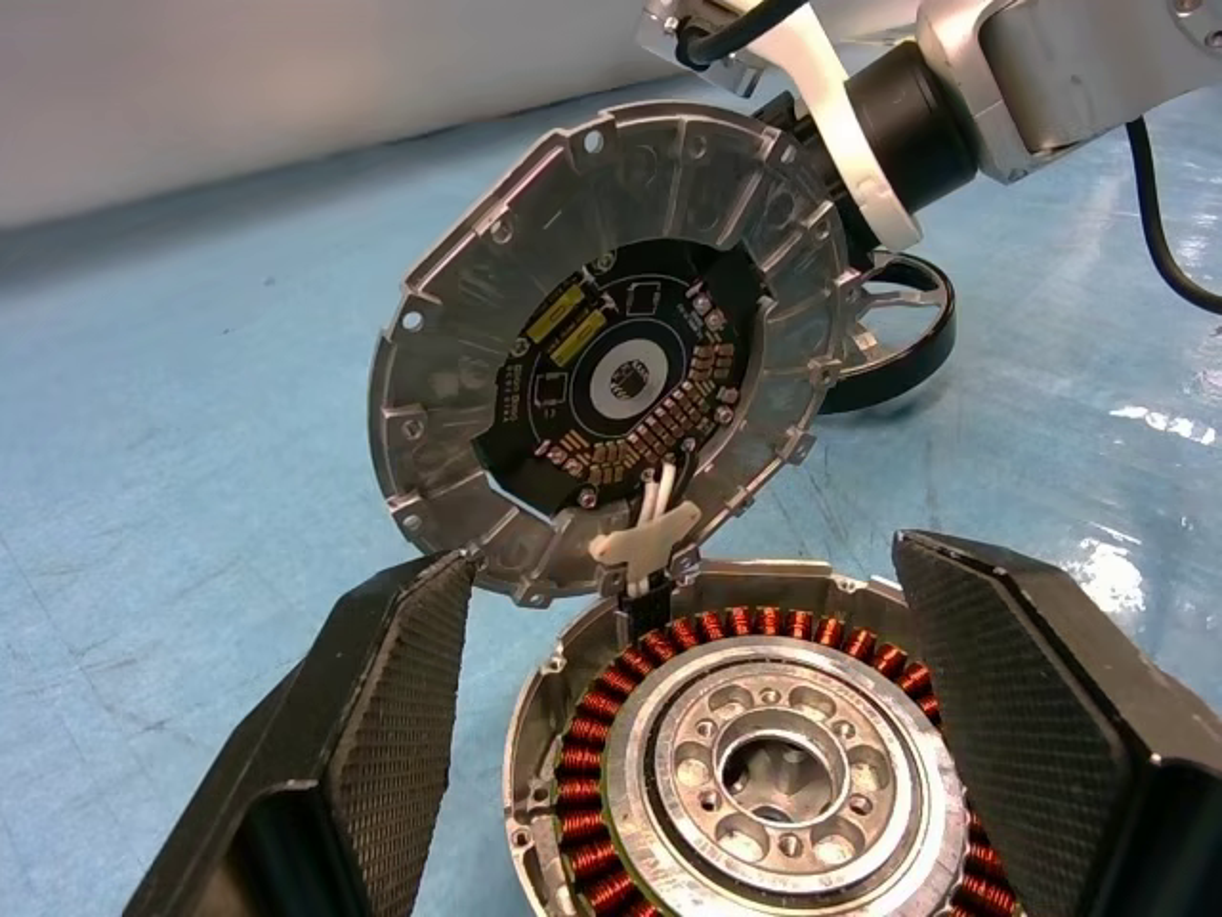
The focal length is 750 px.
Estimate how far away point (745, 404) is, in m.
0.14
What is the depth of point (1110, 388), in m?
0.27
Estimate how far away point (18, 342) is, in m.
0.32
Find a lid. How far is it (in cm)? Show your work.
Location: (634, 310)
Opposite edges: (421, 549), (810, 160)
Apparent span = √((810 - 421)² + (549 - 160)²) = 550 px
Actual span ≈ 8.7 cm
Distance from the camera = focal length × actual span / apparent span = 750 × 8.7 / 550 = 11.9 cm
